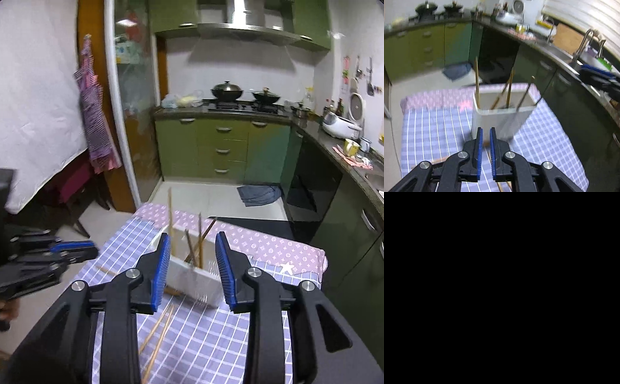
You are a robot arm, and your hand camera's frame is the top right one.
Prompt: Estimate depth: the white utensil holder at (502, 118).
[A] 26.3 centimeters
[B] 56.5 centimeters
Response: [A] 26.3 centimeters

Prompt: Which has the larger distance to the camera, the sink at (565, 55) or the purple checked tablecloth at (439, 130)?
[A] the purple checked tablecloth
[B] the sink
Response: [B] the sink

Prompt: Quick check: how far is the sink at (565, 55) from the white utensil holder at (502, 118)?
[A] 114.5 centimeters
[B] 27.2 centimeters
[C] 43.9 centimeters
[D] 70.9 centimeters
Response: [A] 114.5 centimeters

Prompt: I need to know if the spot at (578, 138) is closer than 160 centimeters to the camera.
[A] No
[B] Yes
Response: [B] Yes

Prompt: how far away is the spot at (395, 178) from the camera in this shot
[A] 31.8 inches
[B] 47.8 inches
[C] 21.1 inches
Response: [C] 21.1 inches

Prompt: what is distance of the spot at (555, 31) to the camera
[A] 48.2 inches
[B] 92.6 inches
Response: [A] 48.2 inches

